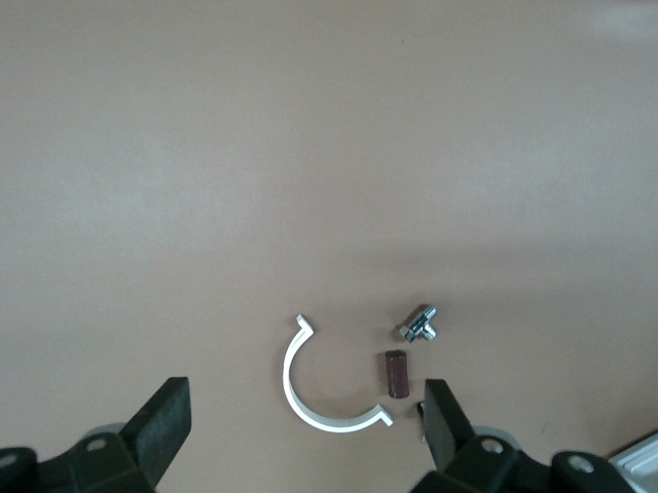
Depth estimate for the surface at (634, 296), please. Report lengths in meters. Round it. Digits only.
0.60
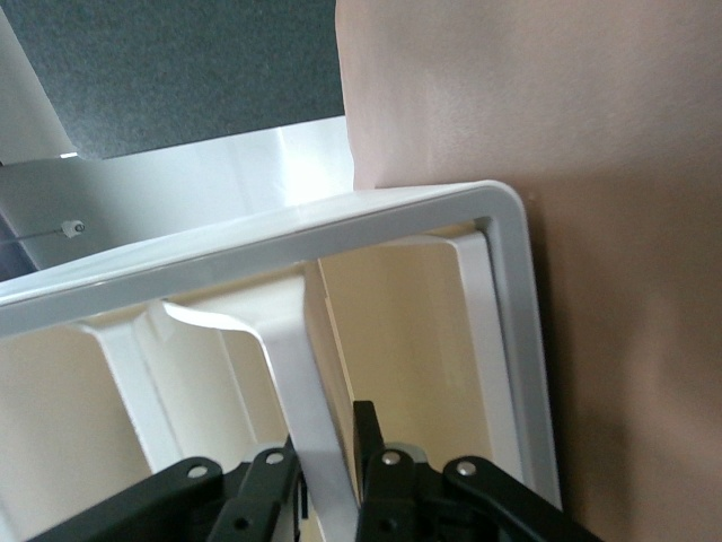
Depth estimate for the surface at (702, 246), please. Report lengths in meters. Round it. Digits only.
0.10
